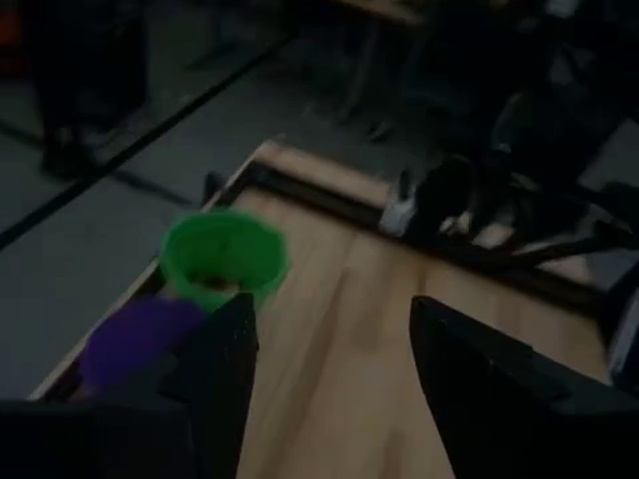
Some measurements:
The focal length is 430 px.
<question>From the camera's point of view, how much farther is point (93, 140) than point (220, 346)? Answer in a sentence.</question>
<answer>Point (93, 140) sits deeper in the scene than point (220, 346), by 2.19 meters.</answer>
<question>From the camera's point of view, how much farther is point (51, 270) than point (305, 260)? Answer in a sentence.</question>
<answer>Point (51, 270) sits deeper in the scene than point (305, 260), by 0.84 meters.</answer>
<question>From the camera's point of view, how much farther is point (205, 155) than point (402, 278)? Answer in a sentence.</question>
<answer>Point (205, 155) sits deeper in the scene than point (402, 278), by 1.61 meters.</answer>
<question>If I drew a straight line from point (16, 281) to point (51, 270), how long would it be? Answer in a sentence.</question>
<answer>Point (16, 281) and point (51, 270) sit about 0.12 meters from each other.</answer>
<question>Looking at this photo, what's the depth of point (16, 281)? Answer in a sentence.</question>
<answer>Seen from the camera, point (16, 281) lies at a depth of 1.54 meters.</answer>
<question>What's the length of the vector from point (402, 278) to point (305, 260)? Answer in a sentence.</question>
<answer>Point (402, 278) and point (305, 260) sit about 0.18 meters from each other.</answer>
<question>distance point (93, 140) and point (205, 155)
Answer in a sentence.</question>
<answer>A straight line from point (93, 140) to point (205, 155) would be 0.60 meters long.</answer>
